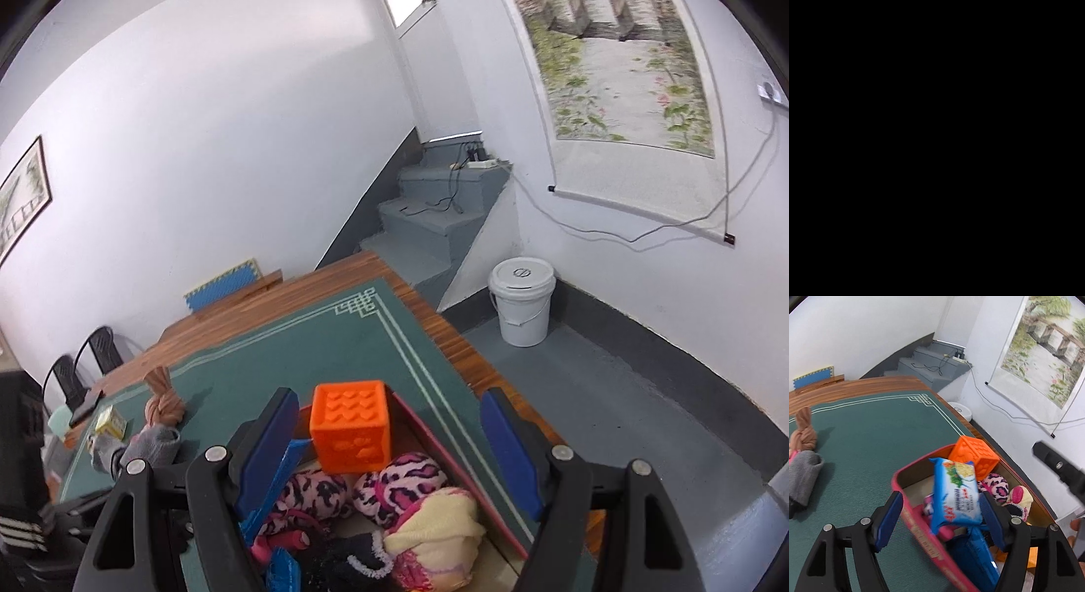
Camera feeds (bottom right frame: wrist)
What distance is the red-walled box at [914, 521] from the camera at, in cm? 13.1
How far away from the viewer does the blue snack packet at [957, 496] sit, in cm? 12.5
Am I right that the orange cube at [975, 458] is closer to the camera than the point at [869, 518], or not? no
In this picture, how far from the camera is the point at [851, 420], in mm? 293
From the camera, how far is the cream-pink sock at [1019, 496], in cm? 16.7
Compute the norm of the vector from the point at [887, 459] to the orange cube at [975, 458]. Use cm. 15.4
